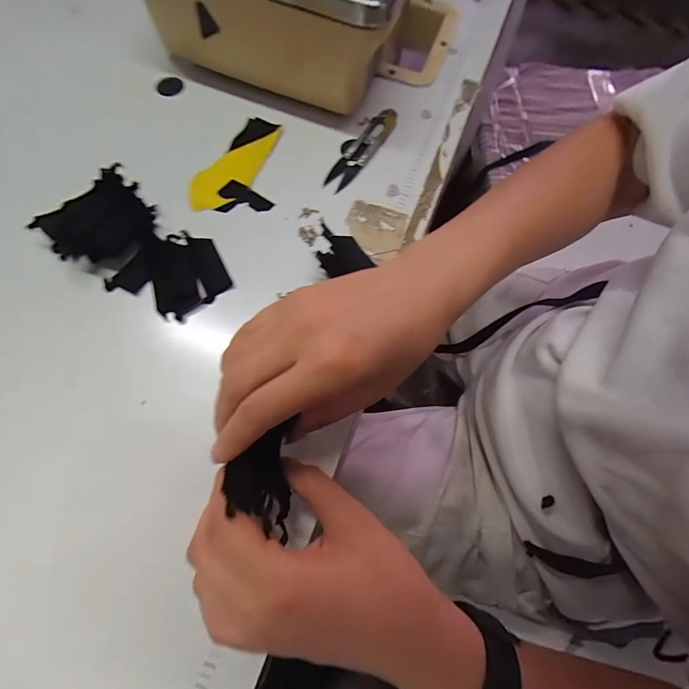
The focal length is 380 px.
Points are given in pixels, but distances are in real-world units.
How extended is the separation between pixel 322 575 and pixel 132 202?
280 mm

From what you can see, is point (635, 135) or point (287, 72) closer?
point (635, 135)

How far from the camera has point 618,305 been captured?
0.329m

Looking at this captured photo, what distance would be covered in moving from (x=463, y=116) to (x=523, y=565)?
17.17 inches

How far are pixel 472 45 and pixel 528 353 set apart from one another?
0.320m

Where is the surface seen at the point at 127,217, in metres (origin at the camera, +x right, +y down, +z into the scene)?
(-0.159, -0.093, 0.277)

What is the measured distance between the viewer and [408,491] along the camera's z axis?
384 millimetres

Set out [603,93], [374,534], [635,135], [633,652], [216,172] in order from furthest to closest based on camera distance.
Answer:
[603,93]
[633,652]
[216,172]
[635,135]
[374,534]

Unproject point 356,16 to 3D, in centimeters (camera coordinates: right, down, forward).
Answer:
(0.8, -23.1, 26.7)

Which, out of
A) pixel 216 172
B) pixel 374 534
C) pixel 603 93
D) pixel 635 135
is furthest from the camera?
pixel 603 93

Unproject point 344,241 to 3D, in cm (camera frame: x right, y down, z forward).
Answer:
(0.0, -7.3, 26.9)

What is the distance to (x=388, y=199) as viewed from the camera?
0.324 m

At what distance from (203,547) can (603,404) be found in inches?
10.40

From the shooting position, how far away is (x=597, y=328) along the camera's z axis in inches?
12.82

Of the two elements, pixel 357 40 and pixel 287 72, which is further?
pixel 287 72

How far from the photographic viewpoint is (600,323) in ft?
1.081

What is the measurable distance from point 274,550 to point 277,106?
366 millimetres

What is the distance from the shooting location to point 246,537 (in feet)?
0.567

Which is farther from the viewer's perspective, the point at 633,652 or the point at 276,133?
the point at 633,652

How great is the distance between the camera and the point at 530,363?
365 mm

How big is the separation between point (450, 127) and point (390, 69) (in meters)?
0.091

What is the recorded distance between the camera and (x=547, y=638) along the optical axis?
0.471 metres

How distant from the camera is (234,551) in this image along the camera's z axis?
6.78 inches
